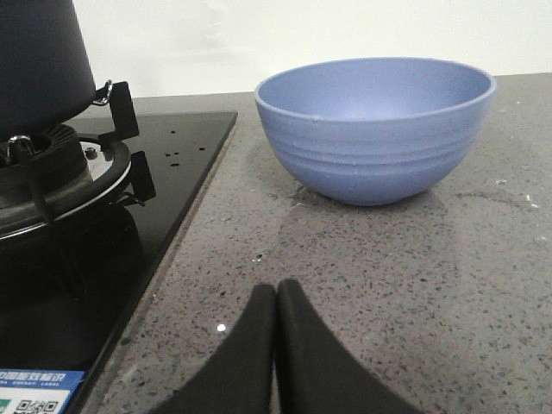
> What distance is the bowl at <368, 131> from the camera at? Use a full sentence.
From the viewpoint of this photo, the bowl at <368, 131> is 21.4 cm away.
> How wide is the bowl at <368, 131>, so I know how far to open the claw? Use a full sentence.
The width across the bowl at <368, 131> works out to 12.1 cm.
